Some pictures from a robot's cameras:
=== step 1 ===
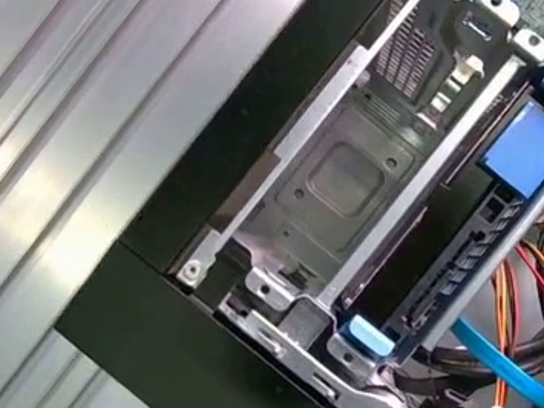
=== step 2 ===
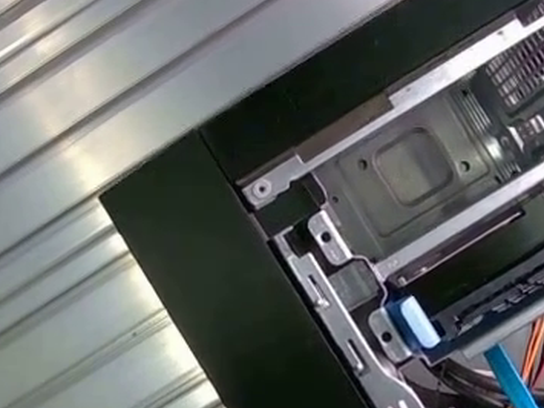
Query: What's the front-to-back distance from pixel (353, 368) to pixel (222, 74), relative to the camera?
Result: 185 millimetres
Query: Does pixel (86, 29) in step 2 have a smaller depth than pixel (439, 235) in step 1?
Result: No
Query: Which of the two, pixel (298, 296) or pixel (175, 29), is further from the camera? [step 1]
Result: Pixel (175, 29)
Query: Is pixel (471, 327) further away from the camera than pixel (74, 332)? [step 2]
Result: No
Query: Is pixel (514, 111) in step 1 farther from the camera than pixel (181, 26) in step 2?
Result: No
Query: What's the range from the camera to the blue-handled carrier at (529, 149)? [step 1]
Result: 200 millimetres
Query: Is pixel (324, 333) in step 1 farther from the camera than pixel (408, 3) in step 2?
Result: Yes
